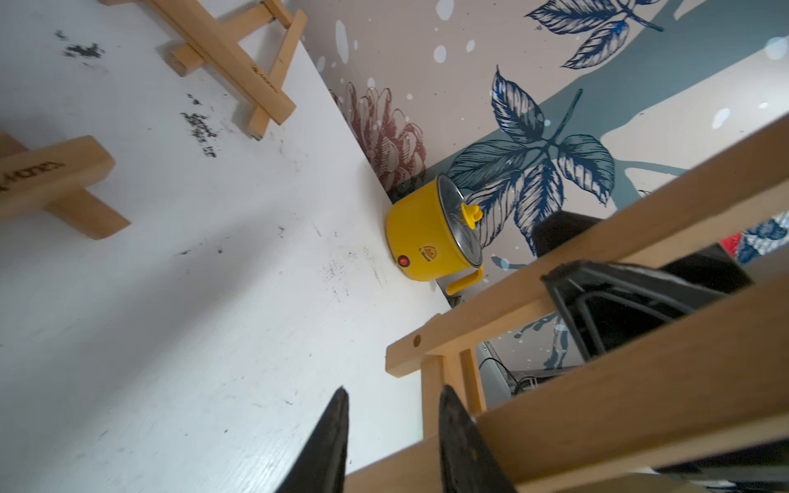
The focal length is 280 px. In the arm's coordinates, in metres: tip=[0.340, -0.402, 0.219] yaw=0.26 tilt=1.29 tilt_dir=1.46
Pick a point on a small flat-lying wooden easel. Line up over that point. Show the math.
Small flat-lying wooden easel: at (212, 38)
Going straight down, the gripper lands at: (170, 430)
Gap right in the picture ≈ -0.111 m, after correcting for the viewing angle (in raw pixels, the point is right of the landing spot)
Gap up in the picture ≈ 0.313 m
Picture right, in the arm's axes = (cos(yaw), sin(yaw)) = (cos(0.26), sin(0.26)) = (0.966, 0.257)
Picture up, in the arm's axes = (-sin(yaw), cos(yaw)) = (-0.257, 0.966)
Move = gap right × picture right + gap up × picture up = -0.111 × (0.966, 0.257) + 0.313 × (-0.257, 0.966) = (-0.188, 0.274) m
Goal = tip + move = (0.340, -0.402) + (-0.188, 0.274) = (0.152, -0.128) m
Distance to move = √((-0.188)² + 0.274²) = 0.332 m
Lined up before moving (within 0.02 m)? 0.332 ≥ 0.02, so no
